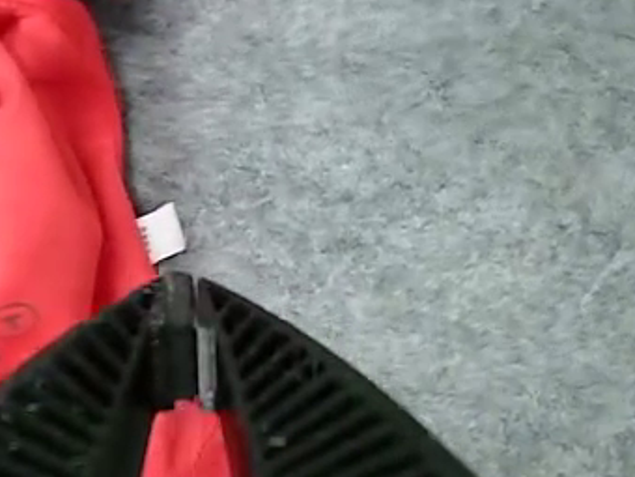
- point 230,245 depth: 0.232 m.
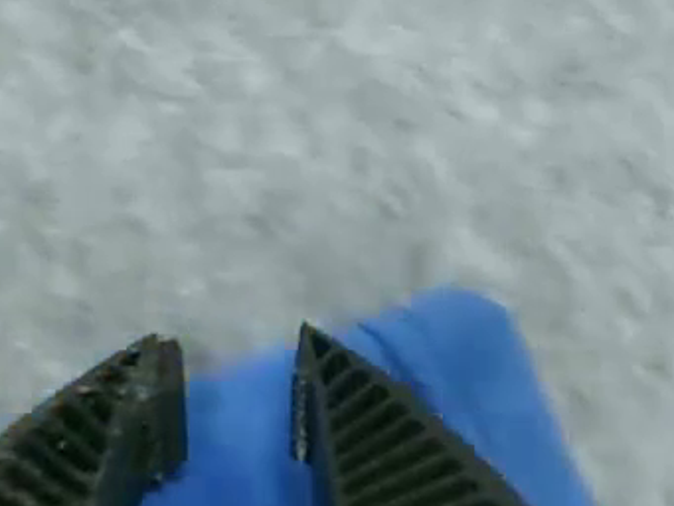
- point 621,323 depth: 0.167 m.
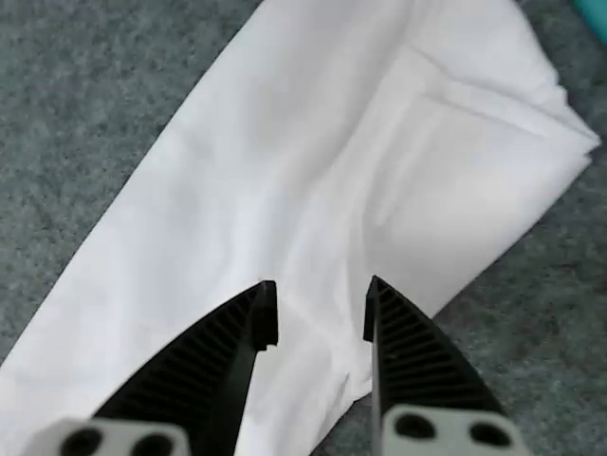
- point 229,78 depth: 0.193 m.
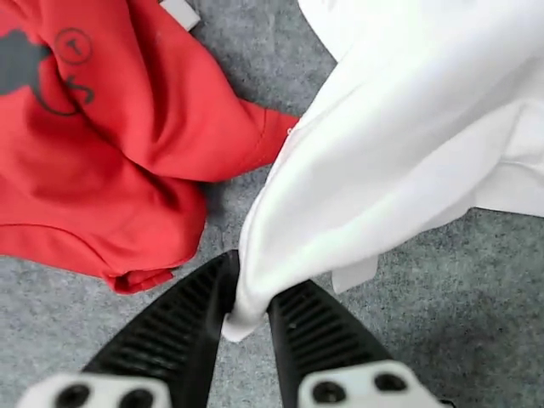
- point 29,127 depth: 0.138 m.
